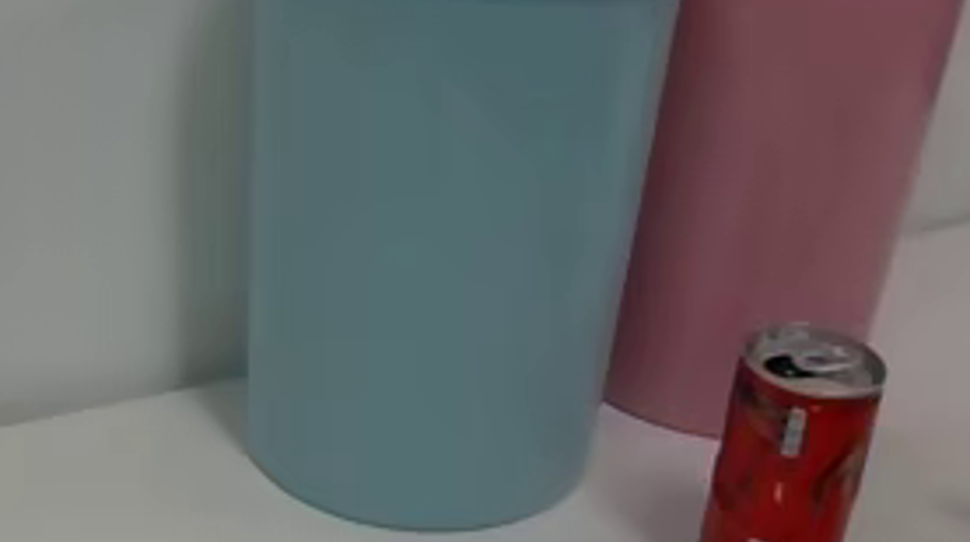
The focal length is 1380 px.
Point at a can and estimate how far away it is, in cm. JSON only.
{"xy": [786, 477], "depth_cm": 47.3}
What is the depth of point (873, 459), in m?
0.62
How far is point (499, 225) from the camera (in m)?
0.47
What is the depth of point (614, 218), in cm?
50.1
